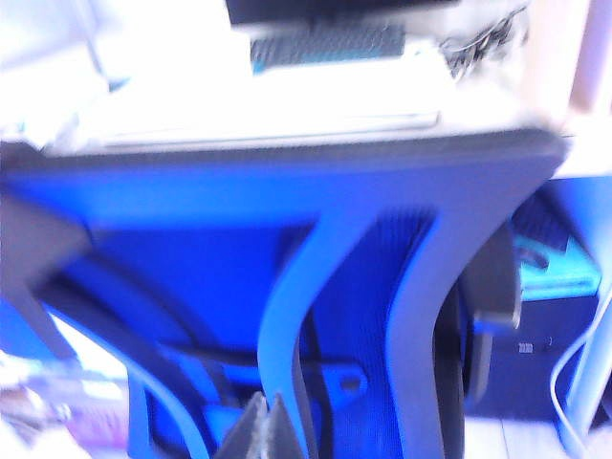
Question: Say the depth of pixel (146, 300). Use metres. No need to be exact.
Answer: 0.42 m

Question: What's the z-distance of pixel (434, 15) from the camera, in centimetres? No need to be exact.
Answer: 113 cm

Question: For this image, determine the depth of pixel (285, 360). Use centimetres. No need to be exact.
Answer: 33 cm

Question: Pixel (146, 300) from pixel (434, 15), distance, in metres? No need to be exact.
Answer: 1.06 m

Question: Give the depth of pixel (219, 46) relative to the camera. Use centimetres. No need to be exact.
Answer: 125 cm

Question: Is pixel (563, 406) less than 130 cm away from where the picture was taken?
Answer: yes

